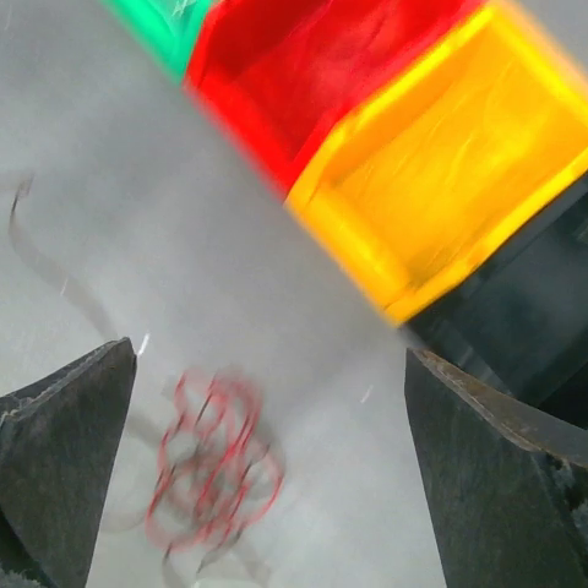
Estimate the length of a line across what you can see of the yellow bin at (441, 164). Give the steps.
True size: about 18.6 cm
Edge pixels: (336, 259), (563, 57)
Apparent size = sqrt((563 - 336)^2 + (259 - 57)^2) = 304 px
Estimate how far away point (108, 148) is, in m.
0.42
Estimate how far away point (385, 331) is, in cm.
39.2
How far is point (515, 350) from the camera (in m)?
0.38
